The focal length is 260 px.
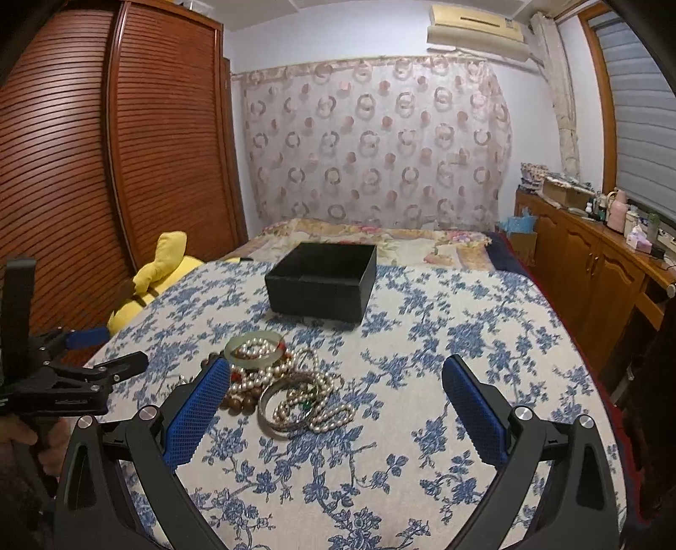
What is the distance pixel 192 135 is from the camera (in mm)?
953

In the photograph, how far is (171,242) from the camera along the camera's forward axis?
2.148ft

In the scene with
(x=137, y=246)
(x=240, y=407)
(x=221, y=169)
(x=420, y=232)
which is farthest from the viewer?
(x=420, y=232)

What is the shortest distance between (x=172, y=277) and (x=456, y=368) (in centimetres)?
79.6

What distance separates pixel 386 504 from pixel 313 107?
93.19 inches

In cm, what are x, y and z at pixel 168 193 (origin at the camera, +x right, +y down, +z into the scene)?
(-71.8, -39.1, 89.6)

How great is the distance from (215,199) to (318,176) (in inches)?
44.10

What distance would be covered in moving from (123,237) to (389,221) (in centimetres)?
196.7

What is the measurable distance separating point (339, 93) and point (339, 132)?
0.358 metres

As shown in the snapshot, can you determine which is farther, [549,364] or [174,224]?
[174,224]

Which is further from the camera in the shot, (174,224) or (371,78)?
(371,78)

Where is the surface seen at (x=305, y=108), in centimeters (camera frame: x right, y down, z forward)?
(-26.6, -149.8, 182.9)

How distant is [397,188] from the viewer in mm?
2028

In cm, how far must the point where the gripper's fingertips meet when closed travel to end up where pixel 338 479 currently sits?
11.4

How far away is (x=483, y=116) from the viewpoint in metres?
1.526

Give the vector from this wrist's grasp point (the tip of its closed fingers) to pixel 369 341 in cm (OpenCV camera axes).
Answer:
(3.7, 2.8, 16.7)

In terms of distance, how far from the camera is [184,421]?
6.6 centimetres

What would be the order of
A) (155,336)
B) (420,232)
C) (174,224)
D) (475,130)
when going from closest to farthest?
(155,336), (174,224), (420,232), (475,130)

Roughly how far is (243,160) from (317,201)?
81.6 cm

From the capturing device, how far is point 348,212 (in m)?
2.219

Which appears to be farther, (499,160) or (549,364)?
(499,160)

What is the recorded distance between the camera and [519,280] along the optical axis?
0.380m

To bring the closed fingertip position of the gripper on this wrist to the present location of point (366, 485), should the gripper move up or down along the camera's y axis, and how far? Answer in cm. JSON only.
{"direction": "down", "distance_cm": 11.2}

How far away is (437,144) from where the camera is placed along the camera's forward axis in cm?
177.2

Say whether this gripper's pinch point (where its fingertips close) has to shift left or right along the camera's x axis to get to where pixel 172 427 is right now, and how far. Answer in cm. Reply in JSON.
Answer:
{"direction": "left", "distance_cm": 5.2}

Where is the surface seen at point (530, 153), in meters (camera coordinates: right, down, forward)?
(1.676, -1.136, 1.560)

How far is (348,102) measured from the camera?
174.9 cm
